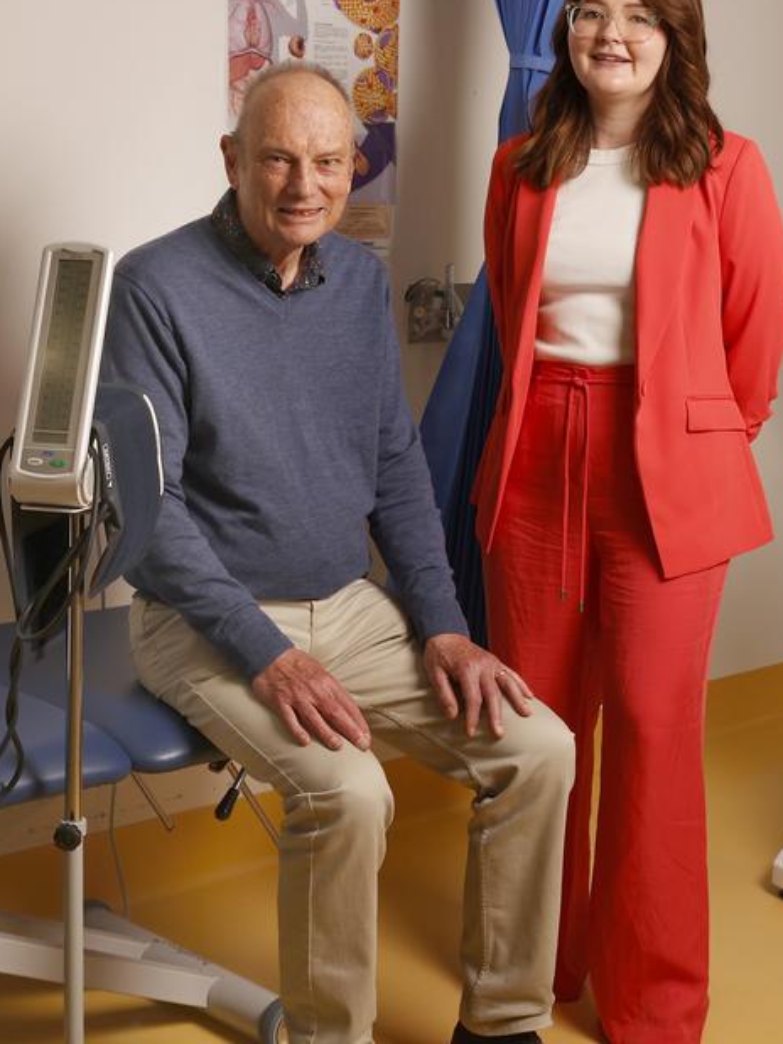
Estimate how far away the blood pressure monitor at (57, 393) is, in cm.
163.6
